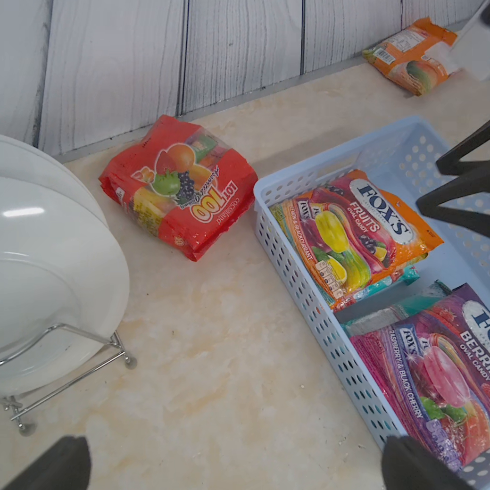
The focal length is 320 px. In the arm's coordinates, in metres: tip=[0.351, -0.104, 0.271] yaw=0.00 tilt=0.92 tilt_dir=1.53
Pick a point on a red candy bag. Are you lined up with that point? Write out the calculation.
Red candy bag: pixel (179, 180)
Spot straight below the gripper: (213, 434)
Gap right in the picture ≈ -0.045 m
Gap up in the picture ≈ 0.257 m
Picture right, in the arm's axes = (cos(yaw), sin(yaw)) = (cos(0.00), sin(0.00)) = (1.000, 0.000)
Picture up, in the arm's axes = (-sin(yaw), cos(yaw)) = (0.000, 1.000)
Move = gap right * picture right + gap up * picture up = -0.045 * (1.000, 0.000) + 0.257 * (0.000, 1.000) = (-0.045, 0.257) m
Target = tip + move = (0.351, -0.104) + (-0.045, 0.257) = (0.306, 0.153) m
Length of the move = sqrt((-0.045)^2 + 0.257^2) = 0.261 m
Lined up (within 0.02 m)? 0.261 >= 0.02, so no
